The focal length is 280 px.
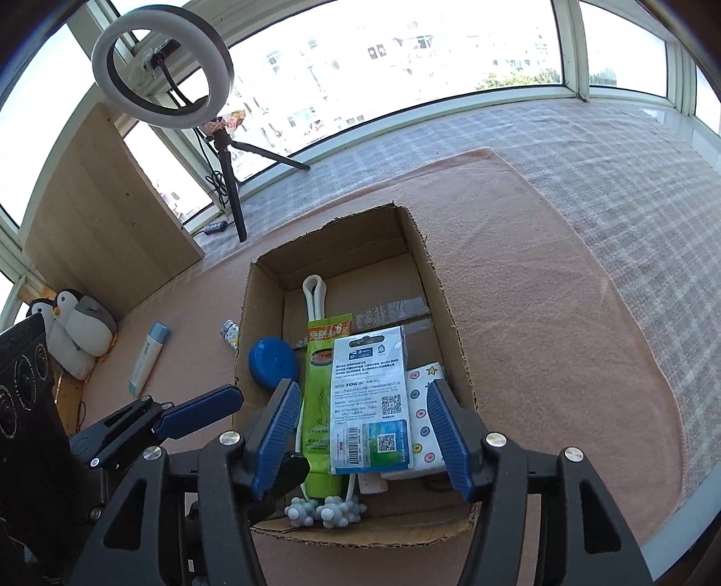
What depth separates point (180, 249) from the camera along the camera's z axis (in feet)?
1.49

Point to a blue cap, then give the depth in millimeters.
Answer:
[159, 332], 377 millimeters

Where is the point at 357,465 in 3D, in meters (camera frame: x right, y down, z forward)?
(-0.003, 0.099, 0.163)

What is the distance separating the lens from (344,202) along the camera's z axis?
1.258ft

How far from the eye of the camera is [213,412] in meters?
0.14

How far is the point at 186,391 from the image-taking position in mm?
317

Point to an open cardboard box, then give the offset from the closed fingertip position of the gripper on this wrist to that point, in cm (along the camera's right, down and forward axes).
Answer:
[337,243], offset (-2.6, -10.8, 14.9)

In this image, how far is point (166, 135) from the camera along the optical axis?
342 mm

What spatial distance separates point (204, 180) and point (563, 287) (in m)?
0.60

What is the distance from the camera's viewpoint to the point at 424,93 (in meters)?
0.44

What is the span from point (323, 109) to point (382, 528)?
25.20 inches

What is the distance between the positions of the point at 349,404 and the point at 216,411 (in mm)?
91

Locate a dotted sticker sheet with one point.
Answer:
[421,407]

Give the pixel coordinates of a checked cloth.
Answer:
(585, 157)

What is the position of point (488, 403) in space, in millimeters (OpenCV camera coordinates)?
(99, 70, 194)

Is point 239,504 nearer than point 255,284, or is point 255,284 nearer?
point 239,504

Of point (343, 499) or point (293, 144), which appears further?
point (293, 144)

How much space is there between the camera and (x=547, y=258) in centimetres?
23.1

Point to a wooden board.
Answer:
[103, 193]

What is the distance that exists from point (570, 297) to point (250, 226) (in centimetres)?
49.0

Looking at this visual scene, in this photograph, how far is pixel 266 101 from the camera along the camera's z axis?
0.41 m

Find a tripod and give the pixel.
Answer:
[162, 67]

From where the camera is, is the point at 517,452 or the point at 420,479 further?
the point at 420,479
